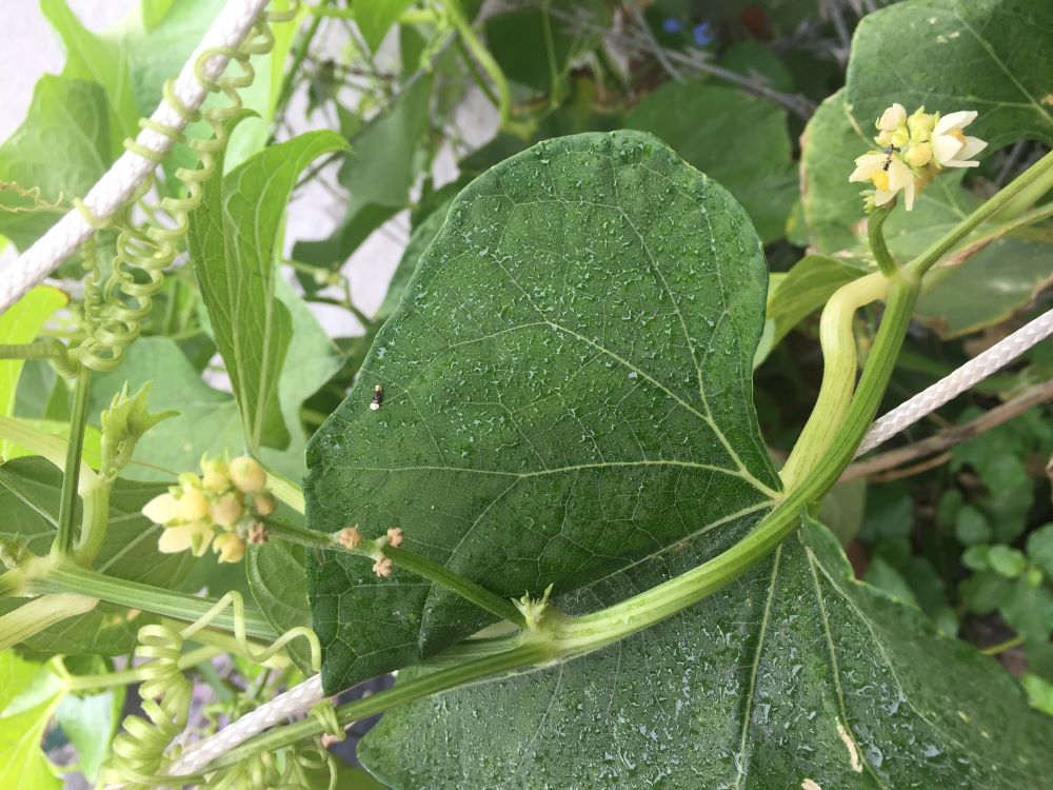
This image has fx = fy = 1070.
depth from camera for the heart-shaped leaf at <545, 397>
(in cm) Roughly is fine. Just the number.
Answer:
17
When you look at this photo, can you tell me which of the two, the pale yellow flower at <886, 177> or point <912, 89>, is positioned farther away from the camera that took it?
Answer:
point <912, 89>
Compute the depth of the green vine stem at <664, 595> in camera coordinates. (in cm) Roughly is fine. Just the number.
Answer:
16
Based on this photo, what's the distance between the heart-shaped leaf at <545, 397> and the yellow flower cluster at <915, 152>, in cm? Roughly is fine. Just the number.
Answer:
6
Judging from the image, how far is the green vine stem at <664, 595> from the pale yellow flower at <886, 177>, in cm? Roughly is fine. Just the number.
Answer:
7
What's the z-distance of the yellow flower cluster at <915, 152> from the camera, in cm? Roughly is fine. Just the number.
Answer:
15
